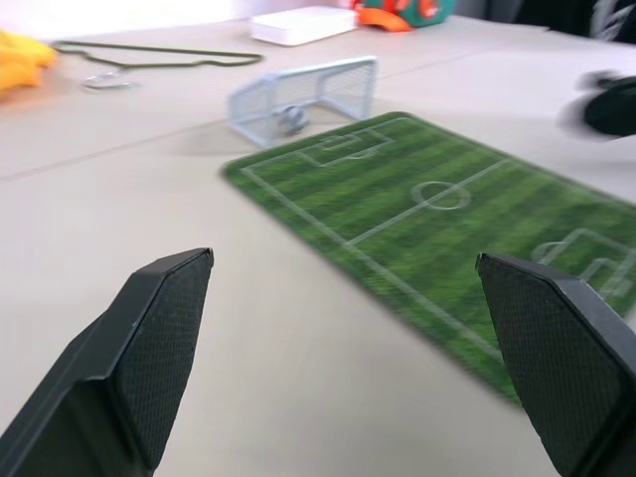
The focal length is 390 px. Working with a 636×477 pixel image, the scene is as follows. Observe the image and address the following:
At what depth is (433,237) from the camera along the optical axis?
0.221 metres

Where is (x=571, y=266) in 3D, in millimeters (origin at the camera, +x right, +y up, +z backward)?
(133, -14, -203)

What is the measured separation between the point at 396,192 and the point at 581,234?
11.2 centimetres

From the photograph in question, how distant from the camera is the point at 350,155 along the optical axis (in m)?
0.298

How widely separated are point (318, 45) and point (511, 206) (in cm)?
47.9

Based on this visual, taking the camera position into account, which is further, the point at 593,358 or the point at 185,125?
the point at 185,125

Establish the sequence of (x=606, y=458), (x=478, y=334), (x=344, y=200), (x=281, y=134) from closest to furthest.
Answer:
(x=606, y=458)
(x=478, y=334)
(x=344, y=200)
(x=281, y=134)

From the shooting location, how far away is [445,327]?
16.7cm

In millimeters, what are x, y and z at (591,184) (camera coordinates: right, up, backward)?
(199, 40, -282)

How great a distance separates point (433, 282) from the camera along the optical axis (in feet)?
0.624

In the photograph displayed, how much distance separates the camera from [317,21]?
61.6cm

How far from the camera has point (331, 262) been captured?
0.678 ft

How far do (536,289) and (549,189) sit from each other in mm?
231

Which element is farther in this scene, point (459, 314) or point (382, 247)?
point (382, 247)

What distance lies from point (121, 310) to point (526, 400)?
0.080m

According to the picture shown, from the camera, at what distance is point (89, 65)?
1.563 ft

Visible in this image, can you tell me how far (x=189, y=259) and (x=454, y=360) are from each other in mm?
119

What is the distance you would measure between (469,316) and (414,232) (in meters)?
0.066

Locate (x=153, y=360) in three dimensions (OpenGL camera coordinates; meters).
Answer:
(-0.028, -0.021, -0.066)

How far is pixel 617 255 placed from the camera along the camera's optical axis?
0.699 feet

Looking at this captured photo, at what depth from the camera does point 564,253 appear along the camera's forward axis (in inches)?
8.36

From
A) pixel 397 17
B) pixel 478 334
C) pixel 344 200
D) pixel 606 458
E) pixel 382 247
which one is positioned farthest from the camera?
pixel 397 17

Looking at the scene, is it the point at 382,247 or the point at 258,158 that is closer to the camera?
the point at 382,247
